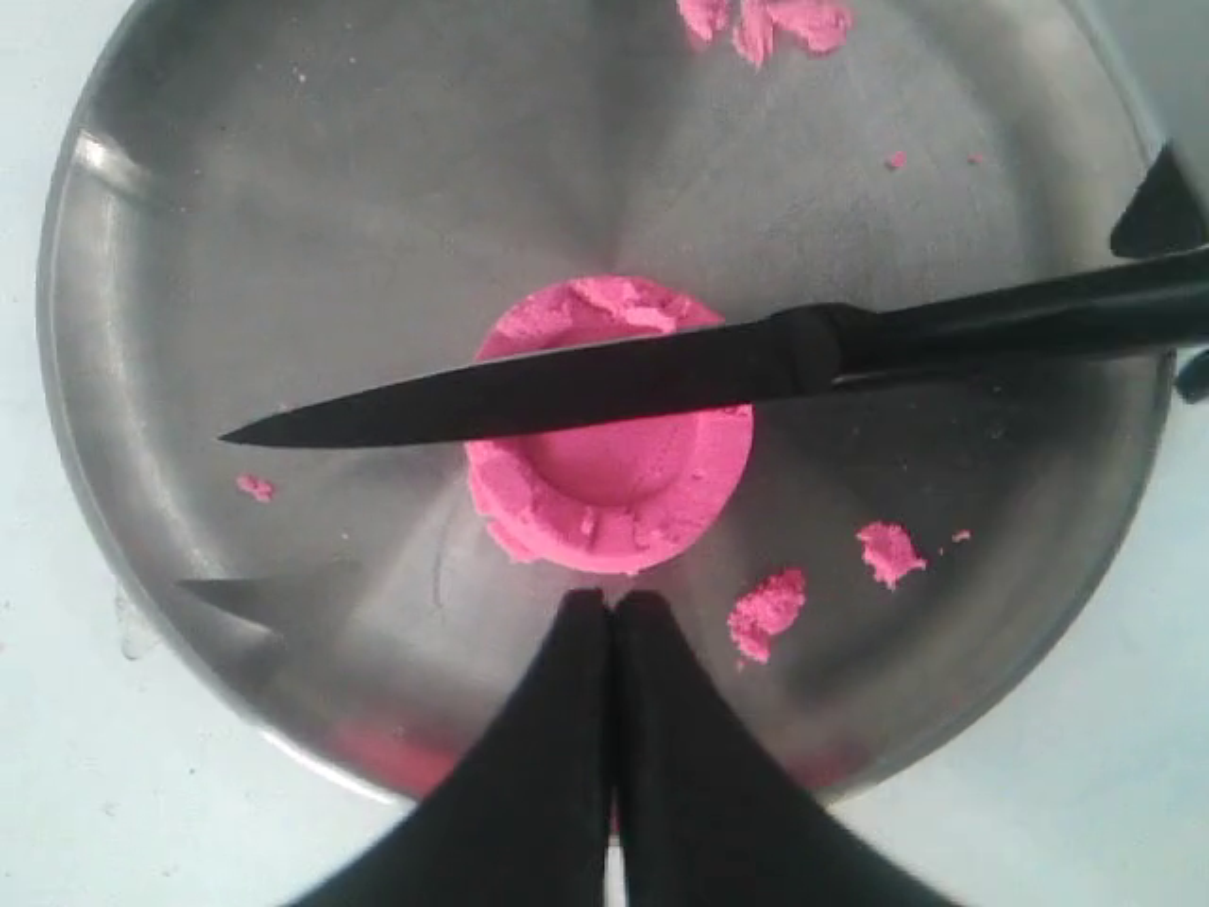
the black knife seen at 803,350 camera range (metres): 0.17
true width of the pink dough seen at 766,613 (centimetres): 1
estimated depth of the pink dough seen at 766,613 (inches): 8
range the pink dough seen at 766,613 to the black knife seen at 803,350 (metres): 0.07
